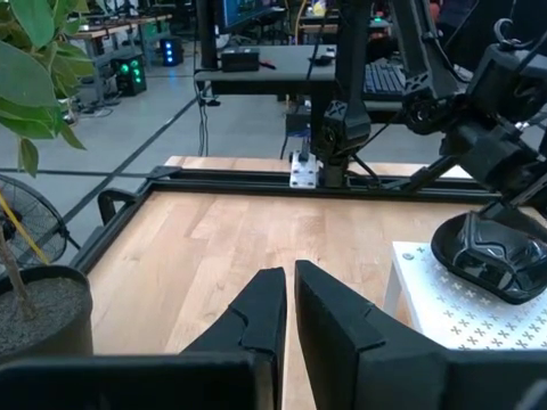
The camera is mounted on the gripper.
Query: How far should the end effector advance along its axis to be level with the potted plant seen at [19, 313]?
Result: 20.7 centimetres.
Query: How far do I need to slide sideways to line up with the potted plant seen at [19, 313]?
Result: It's 23.9 centimetres left.
